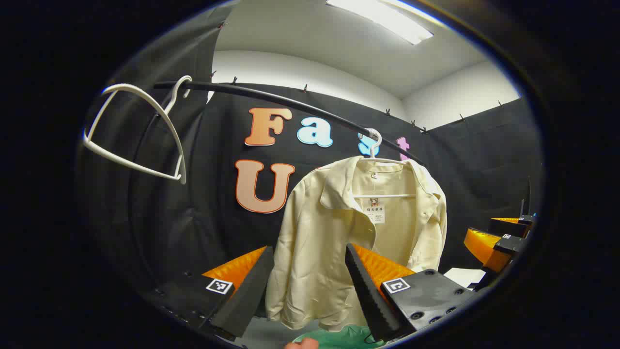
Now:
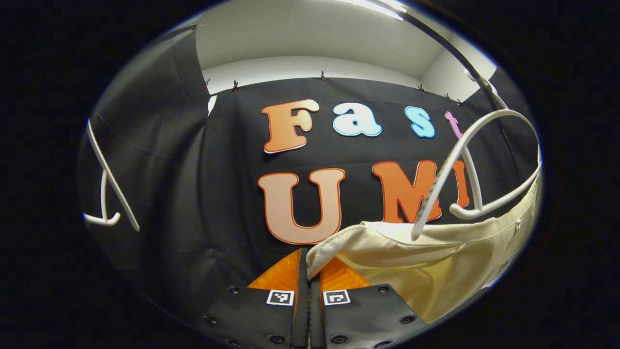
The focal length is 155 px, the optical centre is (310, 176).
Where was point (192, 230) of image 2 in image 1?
[181, 192]
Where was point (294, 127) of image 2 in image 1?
[269, 129]
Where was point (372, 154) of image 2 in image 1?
[319, 160]
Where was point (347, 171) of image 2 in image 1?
[296, 168]
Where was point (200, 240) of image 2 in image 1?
[185, 200]
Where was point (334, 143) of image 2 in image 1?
[294, 146]
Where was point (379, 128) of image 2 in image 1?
[330, 141]
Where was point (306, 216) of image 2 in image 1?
[263, 193]
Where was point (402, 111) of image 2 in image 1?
[356, 131]
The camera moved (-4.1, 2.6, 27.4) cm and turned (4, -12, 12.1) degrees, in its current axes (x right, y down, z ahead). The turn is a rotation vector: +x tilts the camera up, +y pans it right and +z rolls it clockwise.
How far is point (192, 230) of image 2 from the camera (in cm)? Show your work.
In image 1: (181, 192)
Lens distortion: too large to triangulate
Depth ≈ 43.9 cm
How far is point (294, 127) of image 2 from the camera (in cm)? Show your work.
In image 1: (269, 129)
Lens distortion: too large to triangulate
Depth ≈ 65.1 cm
